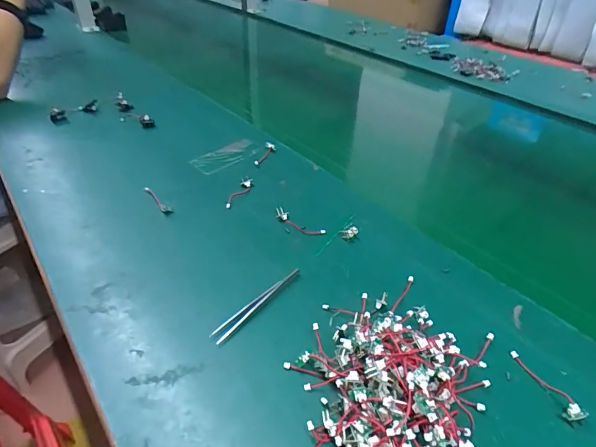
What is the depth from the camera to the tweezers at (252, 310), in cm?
35.9
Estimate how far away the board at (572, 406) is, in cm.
30.4
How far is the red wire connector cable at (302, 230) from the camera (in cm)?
44.1
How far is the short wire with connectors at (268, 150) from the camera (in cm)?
55.6
